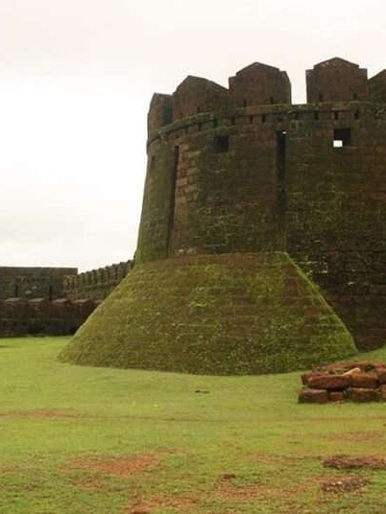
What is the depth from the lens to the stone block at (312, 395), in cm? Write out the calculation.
Edge pixels: (298, 396), (330, 396)
Actual span across the view: about 39.5 cm
Span in the image = 330 - 298 = 32 px
Focal length: about 690 px
Depth = focal length * actual span / span in the image = 690 * 39.5 / 32 = 851.7 cm
